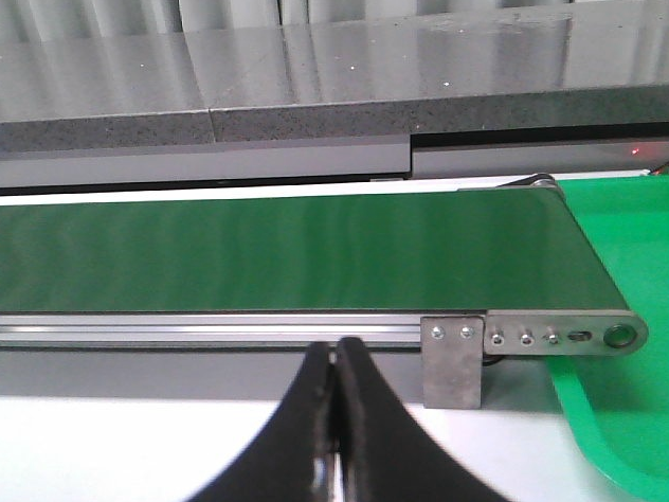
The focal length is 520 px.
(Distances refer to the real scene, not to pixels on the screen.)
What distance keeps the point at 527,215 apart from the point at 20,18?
1.29 m

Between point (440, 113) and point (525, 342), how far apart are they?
330mm

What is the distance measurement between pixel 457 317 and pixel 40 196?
558mm

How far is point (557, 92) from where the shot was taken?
528mm

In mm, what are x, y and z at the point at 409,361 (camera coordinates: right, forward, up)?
(50, 350, -73)

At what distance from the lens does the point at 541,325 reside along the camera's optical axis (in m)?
0.28

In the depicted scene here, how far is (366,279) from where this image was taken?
318 millimetres

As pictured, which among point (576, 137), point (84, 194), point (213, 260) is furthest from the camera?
point (84, 194)

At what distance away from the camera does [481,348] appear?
29.1 centimetres

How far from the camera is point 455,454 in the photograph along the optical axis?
293 mm

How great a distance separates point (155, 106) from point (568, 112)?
450mm

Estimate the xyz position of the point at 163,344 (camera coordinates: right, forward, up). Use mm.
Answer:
(-106, 325, -58)

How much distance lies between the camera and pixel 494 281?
1.001 feet

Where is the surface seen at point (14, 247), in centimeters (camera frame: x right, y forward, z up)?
(-23.9, 39.1, 0.3)

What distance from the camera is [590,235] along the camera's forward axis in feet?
1.52

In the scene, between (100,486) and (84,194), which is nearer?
(100,486)

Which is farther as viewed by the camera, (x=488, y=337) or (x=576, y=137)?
(x=576, y=137)

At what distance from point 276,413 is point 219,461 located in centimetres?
24.3

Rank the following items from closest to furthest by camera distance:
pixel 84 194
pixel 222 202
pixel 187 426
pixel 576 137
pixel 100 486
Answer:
1. pixel 100 486
2. pixel 187 426
3. pixel 222 202
4. pixel 576 137
5. pixel 84 194

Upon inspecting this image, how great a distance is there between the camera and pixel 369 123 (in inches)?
22.12

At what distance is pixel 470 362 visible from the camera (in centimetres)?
29.7

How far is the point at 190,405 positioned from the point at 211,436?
32mm

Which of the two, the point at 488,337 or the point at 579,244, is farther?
the point at 579,244
